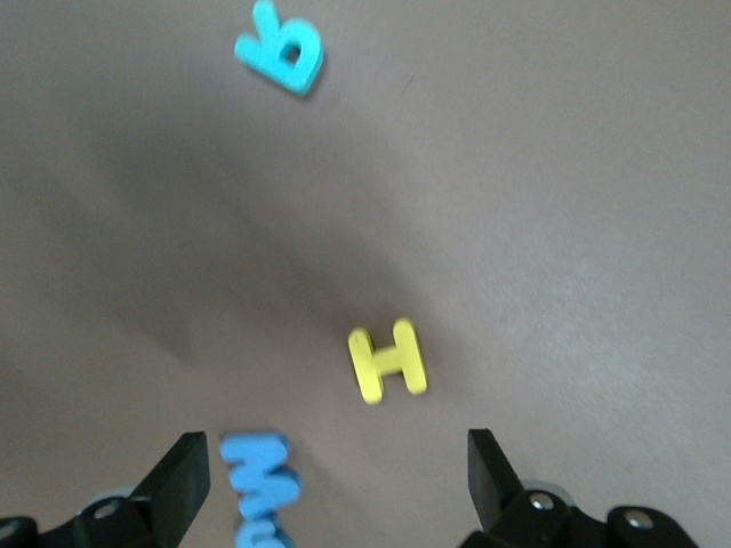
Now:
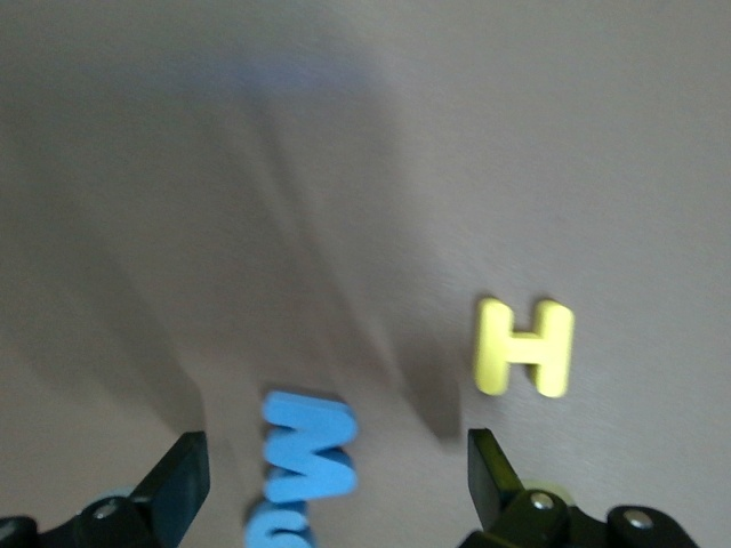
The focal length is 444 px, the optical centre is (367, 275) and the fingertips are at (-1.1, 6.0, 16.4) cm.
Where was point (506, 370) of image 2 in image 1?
[380, 380]
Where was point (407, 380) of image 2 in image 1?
[316, 406]
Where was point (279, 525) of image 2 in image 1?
[257, 533]
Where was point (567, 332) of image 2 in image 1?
[412, 337]
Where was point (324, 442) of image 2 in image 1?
[269, 466]
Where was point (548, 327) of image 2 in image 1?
[398, 336]
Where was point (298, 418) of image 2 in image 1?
[247, 452]
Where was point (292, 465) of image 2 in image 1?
[251, 488]
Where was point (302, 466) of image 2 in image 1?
[257, 487]
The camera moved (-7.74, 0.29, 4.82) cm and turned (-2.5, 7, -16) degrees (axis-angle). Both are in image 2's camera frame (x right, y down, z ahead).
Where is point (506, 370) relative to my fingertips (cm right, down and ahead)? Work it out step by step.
Same point in image 1: (380, 380)
Lens distortion: small
Corrected for the turn = (380, 380) rotated by (2.5, -7, 16) degrees = (300, 353)
Shift in x = 300 - 506 = -206 px
Pixels from centre = 300 - 367 = -67 px
Depth = (focal length · move right - pixels from centre · move ahead) / shift = (444 · (-7.74) - (-67) · 4.82) / (-206) = (-3436.56 - (-322.94)) / (-206) = -3113.62 / (-206) = 15.1 cm
Right of the camera = (x - centre x) · depth / focal length = (506 - 367) · 15.1 / 444 = 4.7 cm
Down from the camera = (y - centre y) · depth / focal length = (370 - 275) · 15.1 / 444 = 3.2 cm
From the fingertips = (right, down, depth) - fingertips = (4.7, 3.2, 15.1) - (-1.1, 6.0, 16.4) = (5.8, -2.8, -1.3) cm
Between the fingers? no
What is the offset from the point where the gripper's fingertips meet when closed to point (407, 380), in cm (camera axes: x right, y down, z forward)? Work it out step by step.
Same point in image 1: (316, 406)
Lens distortion: small
Corrected for the turn = (316, 406) rotated by (2.5, -7, 16) degrees = (229, 362)
Shift in x = 229 - 407 = -178 px
Pixels from centre = 229 - 367 = -138 px
Depth = (focal length · move right - pixels from centre · move ahead) / shift = (444 · (-7.74) - (-138) · 4.82) / (-178) = (-3436.56 - (-665.16)) / (-178) = -2771.4 / (-178) = 15.6 cm
Right of the camera = (x - centre x) · depth / focal length = (407 - 367) · 15.6 / 444 = 1.4 cm
Down from the camera = (y - centre y) · depth / focal length = (380 - 275) · 15.6 / 444 = 3.7 cm
From the fingertips = (right, down, depth) - fingertips = (1.4, 3.7, 15.6) - (-1.1, 6.0, 16.4) = (2.5, -2.3, -0.8) cm
Between the fingers? no
